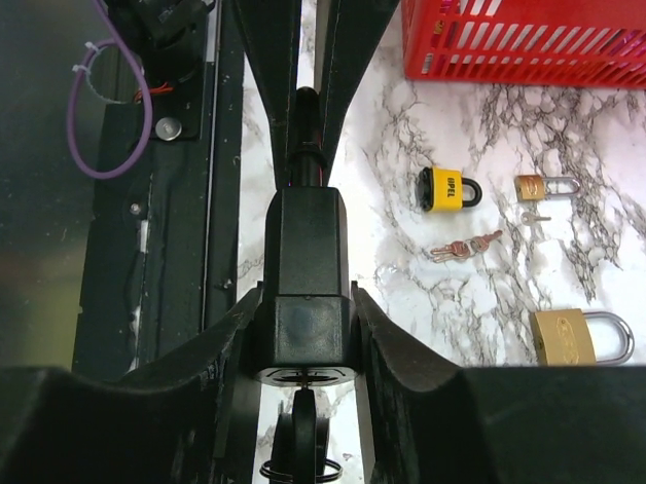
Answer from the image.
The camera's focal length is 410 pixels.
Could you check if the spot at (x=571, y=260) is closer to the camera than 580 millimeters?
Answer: yes
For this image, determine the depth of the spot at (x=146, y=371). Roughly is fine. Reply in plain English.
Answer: The camera is 78 millimeters from the spot at (x=146, y=371).
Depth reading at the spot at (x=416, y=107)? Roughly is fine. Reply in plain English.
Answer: Maybe 490 millimeters.
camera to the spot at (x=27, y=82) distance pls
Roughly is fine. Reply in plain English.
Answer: Depth: 485 millimeters.
